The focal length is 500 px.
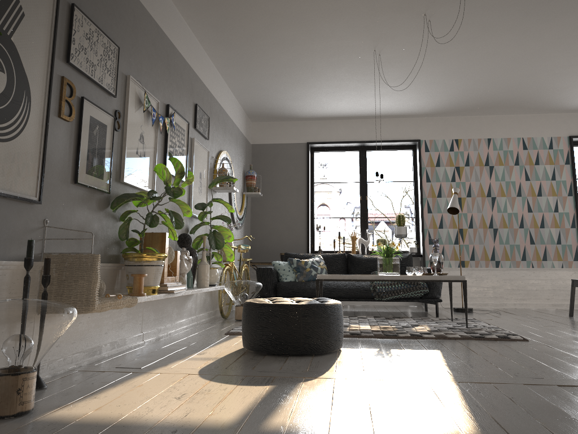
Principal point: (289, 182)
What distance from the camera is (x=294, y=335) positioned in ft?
10.7

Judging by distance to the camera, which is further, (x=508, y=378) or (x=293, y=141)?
(x=293, y=141)

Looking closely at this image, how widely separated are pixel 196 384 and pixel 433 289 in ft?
13.9

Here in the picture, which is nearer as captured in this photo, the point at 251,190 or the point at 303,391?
the point at 303,391

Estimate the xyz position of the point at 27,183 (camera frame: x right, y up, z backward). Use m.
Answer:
(-1.29, -0.01, -2.46)

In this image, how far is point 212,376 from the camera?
2.65 metres

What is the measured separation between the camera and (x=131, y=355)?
328cm

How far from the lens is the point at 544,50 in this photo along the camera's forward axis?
5.62 m

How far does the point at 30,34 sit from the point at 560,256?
7.59 m

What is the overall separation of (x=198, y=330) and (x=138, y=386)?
222cm

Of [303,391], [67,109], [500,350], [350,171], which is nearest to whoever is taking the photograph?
[303,391]

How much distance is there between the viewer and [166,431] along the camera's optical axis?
5.76 feet

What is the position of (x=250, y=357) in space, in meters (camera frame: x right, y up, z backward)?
(-0.25, -1.13, -3.24)

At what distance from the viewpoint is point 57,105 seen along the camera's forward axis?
2760mm

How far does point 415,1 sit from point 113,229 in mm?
3306

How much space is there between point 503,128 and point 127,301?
683 cm

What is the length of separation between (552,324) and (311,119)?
4.58 metres

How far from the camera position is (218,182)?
17.0ft

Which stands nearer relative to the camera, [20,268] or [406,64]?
[20,268]

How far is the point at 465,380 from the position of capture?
8.47ft

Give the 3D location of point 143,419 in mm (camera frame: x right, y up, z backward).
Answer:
(-555, -898, -1900)

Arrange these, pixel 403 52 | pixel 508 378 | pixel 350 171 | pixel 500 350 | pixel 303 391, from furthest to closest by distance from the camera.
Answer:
pixel 350 171, pixel 403 52, pixel 500 350, pixel 508 378, pixel 303 391

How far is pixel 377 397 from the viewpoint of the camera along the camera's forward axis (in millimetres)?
2237
